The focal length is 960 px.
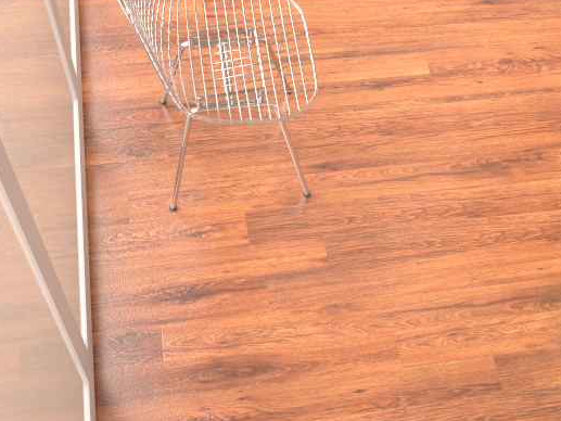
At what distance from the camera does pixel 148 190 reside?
3.23 metres

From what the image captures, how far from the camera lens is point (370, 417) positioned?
9.16ft

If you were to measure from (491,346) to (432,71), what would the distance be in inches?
44.2

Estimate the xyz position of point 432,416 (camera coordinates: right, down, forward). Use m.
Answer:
(0.45, 0.61, 2.79)

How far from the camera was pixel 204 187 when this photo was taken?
10.6ft

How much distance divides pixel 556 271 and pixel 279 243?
0.91 meters

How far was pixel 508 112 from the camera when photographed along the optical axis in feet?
11.2

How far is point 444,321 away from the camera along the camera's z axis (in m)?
2.96

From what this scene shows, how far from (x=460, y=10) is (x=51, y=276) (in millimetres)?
2061

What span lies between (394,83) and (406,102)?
0.10 m

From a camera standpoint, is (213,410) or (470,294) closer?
(213,410)

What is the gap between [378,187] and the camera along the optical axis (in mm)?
3244

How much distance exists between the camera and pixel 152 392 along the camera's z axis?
9.32 feet

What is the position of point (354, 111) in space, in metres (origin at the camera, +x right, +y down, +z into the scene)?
(0.26, -0.35, 3.42)

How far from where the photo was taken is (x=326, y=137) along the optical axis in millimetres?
3358

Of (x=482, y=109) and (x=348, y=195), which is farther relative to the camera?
(x=482, y=109)

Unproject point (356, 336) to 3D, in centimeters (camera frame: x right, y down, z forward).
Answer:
(23, 39, 294)

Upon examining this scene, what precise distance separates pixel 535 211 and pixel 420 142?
1.54ft

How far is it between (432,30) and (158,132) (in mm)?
1110

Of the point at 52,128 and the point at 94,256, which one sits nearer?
the point at 52,128

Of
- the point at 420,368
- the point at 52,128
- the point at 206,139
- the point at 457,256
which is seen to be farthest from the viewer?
the point at 206,139

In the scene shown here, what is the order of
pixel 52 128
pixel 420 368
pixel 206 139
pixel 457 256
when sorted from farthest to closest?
pixel 206 139, pixel 457 256, pixel 420 368, pixel 52 128

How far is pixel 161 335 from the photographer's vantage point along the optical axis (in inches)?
116
